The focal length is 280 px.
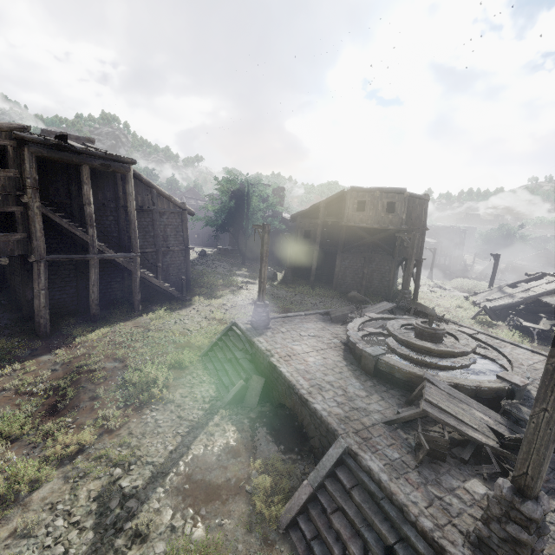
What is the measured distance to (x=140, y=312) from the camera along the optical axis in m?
17.8

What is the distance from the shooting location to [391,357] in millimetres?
9945

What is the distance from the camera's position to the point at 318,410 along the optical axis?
7500 millimetres

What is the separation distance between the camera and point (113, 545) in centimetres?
555

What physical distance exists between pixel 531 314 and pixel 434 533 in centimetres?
2529

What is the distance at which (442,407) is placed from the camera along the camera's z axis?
6938mm

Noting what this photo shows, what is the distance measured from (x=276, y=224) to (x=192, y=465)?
3124 cm

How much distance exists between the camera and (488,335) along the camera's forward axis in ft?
46.4

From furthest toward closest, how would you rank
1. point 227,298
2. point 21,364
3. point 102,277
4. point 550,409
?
point 227,298, point 102,277, point 21,364, point 550,409

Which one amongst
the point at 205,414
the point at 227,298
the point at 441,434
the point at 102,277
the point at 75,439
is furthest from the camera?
the point at 227,298

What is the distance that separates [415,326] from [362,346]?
8.05ft

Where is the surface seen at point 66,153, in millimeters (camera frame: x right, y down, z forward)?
(-10421, -6099, 13695)

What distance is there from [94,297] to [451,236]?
72809 millimetres

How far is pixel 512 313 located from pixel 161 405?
24153mm

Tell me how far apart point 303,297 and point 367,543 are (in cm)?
1937

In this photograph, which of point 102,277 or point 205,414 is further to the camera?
point 102,277

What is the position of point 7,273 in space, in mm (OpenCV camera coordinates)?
(-16898, -244, 17359)

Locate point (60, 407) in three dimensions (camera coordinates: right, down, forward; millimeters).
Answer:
(-7712, 4603, 9852)

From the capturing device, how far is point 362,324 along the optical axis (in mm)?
12750

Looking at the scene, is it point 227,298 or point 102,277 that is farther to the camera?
point 227,298

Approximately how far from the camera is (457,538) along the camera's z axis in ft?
15.5

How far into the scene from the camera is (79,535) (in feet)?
18.6

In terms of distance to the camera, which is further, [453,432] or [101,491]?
[453,432]
